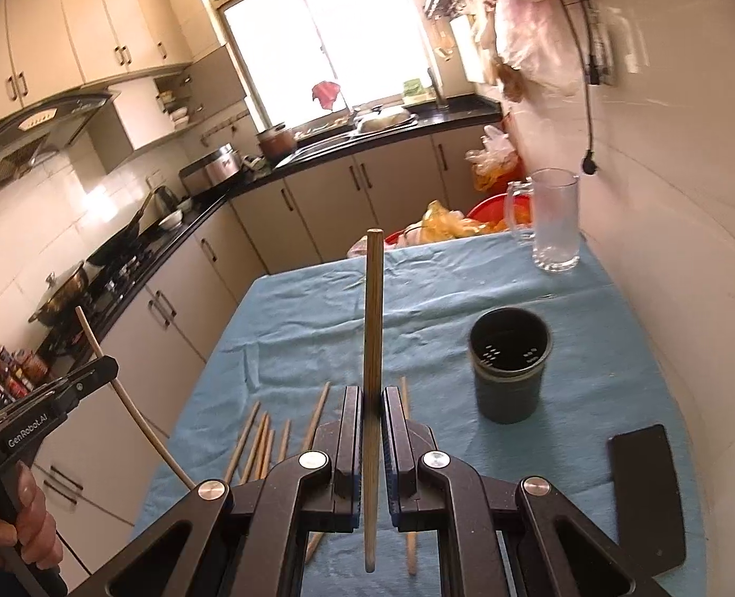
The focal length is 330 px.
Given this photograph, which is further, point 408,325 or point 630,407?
point 408,325

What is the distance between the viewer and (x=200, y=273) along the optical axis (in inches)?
52.73

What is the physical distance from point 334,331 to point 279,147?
161.2 cm

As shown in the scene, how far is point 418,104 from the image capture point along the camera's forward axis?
1.651m

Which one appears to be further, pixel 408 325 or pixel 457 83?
pixel 457 83

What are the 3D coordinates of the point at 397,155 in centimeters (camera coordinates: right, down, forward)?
(13.8, -65.3, 137.6)

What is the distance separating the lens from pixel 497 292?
0.460 meters

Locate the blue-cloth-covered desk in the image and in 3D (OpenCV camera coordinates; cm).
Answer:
(610, 327), at (32.7, 3.5, 34.6)

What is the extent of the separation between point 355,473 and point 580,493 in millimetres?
287

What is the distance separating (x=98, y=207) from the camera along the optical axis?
49.47 inches

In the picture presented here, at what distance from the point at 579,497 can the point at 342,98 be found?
2017mm

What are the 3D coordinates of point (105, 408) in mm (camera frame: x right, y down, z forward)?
(-851, 345, 752)

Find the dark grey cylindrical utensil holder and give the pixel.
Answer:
(510, 369)

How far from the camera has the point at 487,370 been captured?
264 mm

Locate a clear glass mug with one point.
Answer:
[555,221]

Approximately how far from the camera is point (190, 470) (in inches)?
14.40

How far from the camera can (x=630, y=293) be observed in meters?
0.500

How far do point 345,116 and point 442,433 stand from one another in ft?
6.499

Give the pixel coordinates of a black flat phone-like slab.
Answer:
(647,496)

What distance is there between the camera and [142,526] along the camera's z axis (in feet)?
0.962
